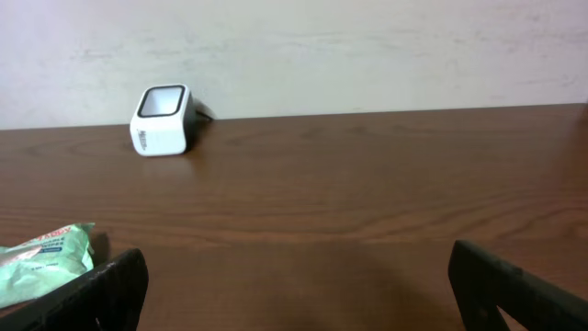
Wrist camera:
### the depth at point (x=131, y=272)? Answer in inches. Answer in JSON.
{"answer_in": 3}

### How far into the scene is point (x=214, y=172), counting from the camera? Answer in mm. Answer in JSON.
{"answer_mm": 447}

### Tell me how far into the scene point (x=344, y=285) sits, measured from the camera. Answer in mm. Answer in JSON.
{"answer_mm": 270}

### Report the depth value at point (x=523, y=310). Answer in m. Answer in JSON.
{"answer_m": 0.07}

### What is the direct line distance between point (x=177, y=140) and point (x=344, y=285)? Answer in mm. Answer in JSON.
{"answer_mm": 349}

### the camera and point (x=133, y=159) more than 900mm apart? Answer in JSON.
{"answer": false}

